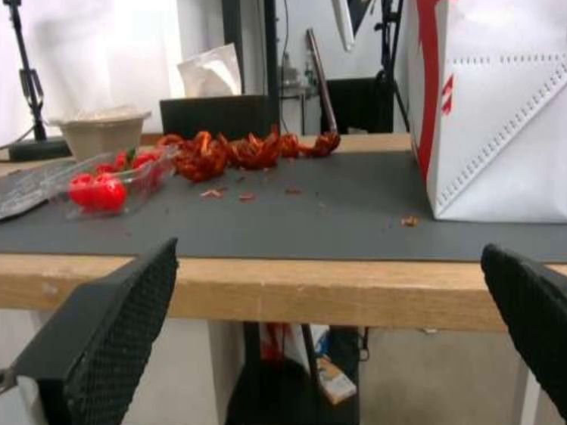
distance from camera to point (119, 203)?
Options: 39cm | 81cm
39cm
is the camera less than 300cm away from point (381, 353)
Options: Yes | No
Yes
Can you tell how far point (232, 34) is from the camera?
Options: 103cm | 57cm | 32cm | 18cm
103cm
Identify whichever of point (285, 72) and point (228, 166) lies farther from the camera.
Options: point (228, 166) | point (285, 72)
point (285, 72)
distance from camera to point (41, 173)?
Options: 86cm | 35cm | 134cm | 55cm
55cm
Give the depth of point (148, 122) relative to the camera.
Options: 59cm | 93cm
93cm
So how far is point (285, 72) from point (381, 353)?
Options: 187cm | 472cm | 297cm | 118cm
118cm
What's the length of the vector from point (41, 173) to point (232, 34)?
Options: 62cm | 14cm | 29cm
62cm
